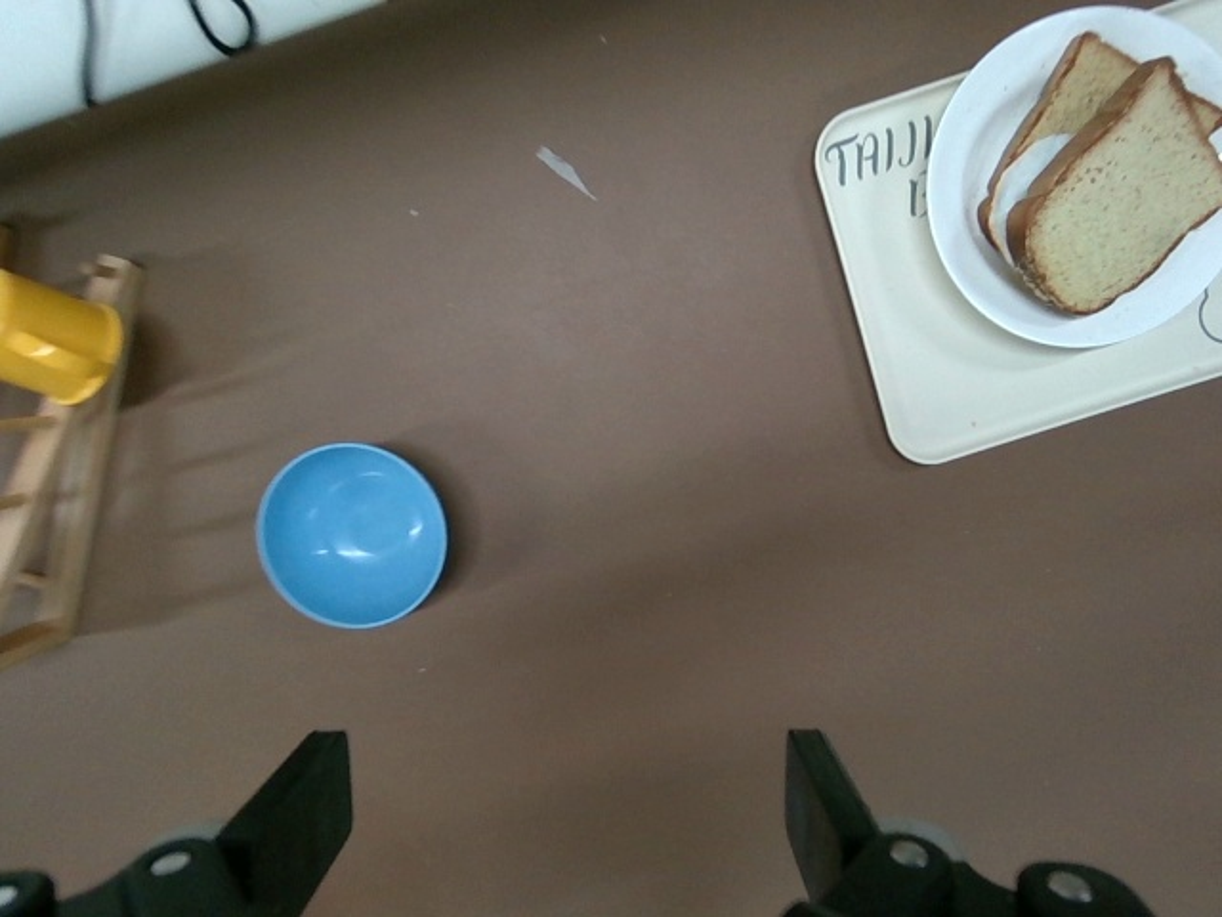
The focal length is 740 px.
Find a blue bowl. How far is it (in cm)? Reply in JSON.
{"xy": [350, 530], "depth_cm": 56.1}
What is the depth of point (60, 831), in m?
0.608
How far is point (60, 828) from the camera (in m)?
0.607
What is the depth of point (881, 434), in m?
0.559
